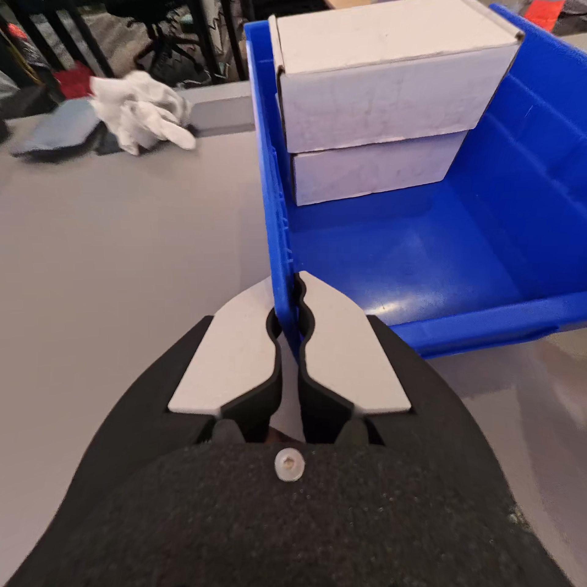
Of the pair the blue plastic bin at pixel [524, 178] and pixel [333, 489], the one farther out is the blue plastic bin at pixel [524, 178].
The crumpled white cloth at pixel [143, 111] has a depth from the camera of 34.7 cm.
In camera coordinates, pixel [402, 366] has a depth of 7.4 cm.
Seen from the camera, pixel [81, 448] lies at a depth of 18.7 cm.
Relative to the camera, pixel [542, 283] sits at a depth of 18.7 cm.
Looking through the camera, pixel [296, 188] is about 23.3 cm away.
